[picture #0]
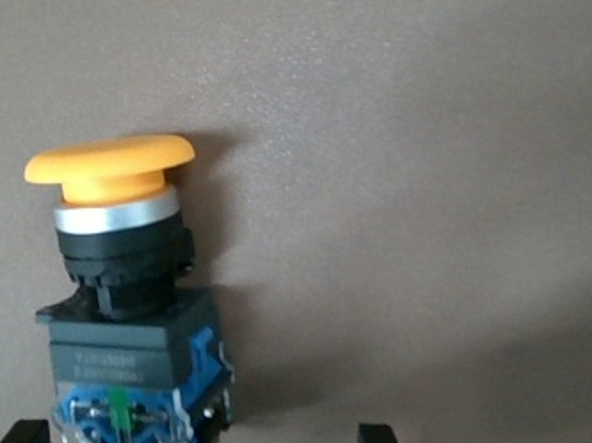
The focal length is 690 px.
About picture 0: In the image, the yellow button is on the left.
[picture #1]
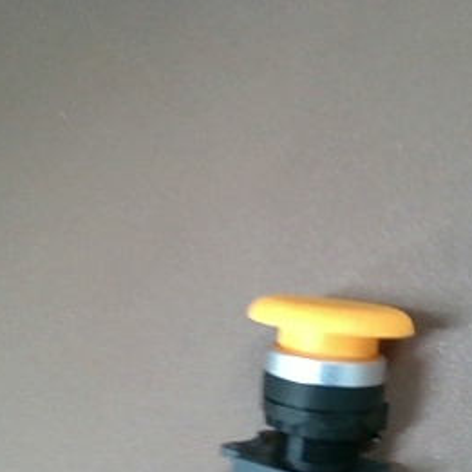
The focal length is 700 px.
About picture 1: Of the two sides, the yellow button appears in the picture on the right.
